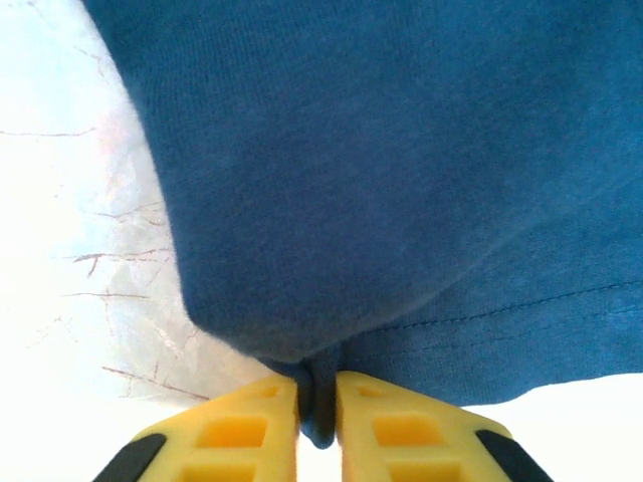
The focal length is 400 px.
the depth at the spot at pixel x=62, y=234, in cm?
7.5
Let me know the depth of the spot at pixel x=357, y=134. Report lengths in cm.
6.5
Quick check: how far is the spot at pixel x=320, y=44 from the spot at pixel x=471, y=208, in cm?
3.7
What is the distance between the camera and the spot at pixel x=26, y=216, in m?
0.073
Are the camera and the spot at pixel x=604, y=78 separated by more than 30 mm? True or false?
true
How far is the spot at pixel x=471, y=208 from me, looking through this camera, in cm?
6.9
